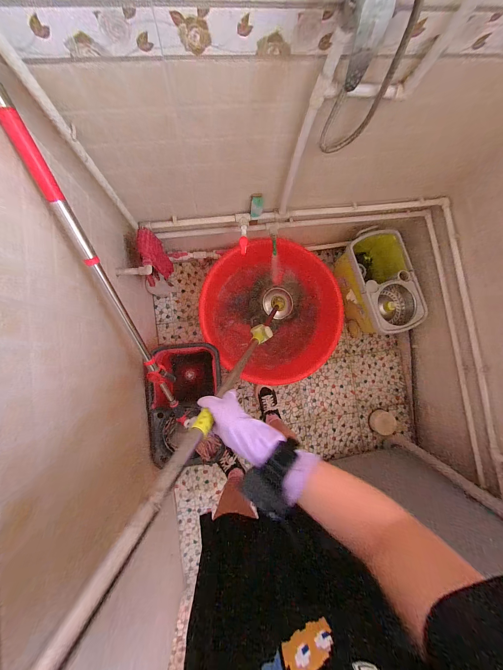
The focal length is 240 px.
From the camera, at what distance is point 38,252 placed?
454 mm

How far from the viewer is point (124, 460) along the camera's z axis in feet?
2.20

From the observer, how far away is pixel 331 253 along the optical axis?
4.200 ft

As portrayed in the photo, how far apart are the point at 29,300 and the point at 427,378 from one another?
1.48 meters

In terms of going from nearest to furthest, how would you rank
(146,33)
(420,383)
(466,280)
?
(146,33) → (466,280) → (420,383)

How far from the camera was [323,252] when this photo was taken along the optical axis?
50.62 inches

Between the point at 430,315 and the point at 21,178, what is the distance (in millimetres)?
1426

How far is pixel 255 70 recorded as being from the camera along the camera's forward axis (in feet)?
1.43

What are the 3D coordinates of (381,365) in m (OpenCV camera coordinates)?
(0.709, 0.167, 1.302)

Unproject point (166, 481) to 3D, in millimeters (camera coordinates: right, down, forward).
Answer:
(-108, 187, 304)

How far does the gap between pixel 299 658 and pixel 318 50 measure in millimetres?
781

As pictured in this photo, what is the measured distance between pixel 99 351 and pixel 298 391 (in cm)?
91.4

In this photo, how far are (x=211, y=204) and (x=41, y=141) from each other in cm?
43.9

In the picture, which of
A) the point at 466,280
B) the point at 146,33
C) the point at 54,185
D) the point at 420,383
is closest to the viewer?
the point at 146,33

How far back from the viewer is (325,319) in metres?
1.13

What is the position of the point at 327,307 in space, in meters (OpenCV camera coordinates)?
(0.356, -0.128, 1.121)

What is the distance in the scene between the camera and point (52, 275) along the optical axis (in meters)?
0.49

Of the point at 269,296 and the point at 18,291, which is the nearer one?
the point at 18,291

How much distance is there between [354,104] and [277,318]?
822mm

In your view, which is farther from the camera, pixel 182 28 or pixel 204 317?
pixel 204 317

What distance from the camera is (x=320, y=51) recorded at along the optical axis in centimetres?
41.4

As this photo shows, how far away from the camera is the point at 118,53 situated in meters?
0.38

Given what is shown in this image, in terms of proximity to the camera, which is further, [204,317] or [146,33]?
[204,317]
